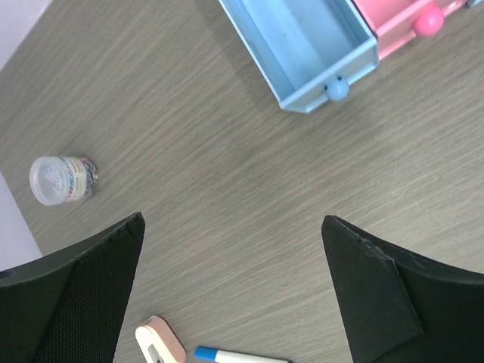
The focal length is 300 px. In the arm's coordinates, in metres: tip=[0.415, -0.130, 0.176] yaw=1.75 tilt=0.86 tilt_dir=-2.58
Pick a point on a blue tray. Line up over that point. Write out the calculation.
Blue tray: at (311, 48)
Spot straight below the gripper: (300, 187)
Offset right in the picture: about 0.010 m
Offset up in the picture: about 0.130 m
Picture right, in the arm's axes = (cos(yaw), sin(yaw)) = (cos(1.75), sin(1.75)) = (-0.178, 0.984)
Picture up, in the arm's axes = (-sin(yaw), cos(yaw)) = (-0.984, -0.178)
Move = offset right * picture right + offset up * picture up = 0.010 * (-0.178, 0.984) + 0.130 * (-0.984, -0.178) = (-0.130, -0.013) m
New position = tip + move = (0.415, -0.130) + (-0.130, -0.013) = (0.285, -0.143) m
Distance to move = sqrt((-0.130)^2 + (-0.013)^2) = 0.131 m
Already lined up (within 0.02 m)? 0.131 >= 0.02, so no
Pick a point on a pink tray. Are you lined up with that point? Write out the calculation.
Pink tray: at (397, 20)
Spot straight below the gripper: (300, 187)
Offset right in the picture: about 0.075 m
Offset up in the picture: about 0.116 m
Picture right, in the arm's axes = (cos(yaw), sin(yaw)) = (cos(1.75), sin(1.75)) = (-0.178, 0.984)
Picture up, in the arm's axes = (-sin(yaw), cos(yaw)) = (-0.984, -0.178)
Move = offset right * picture right + offset up * picture up = 0.075 * (-0.178, 0.984) + 0.116 * (-0.984, -0.178) = (-0.127, 0.053) m
New position = tip + move = (0.415, -0.130) + (-0.127, 0.053) = (0.288, -0.077) m
Distance to move = sqrt((-0.127)^2 + 0.053^2) = 0.138 m
Lined up (within 0.02 m)? 0.138 >= 0.02, so no
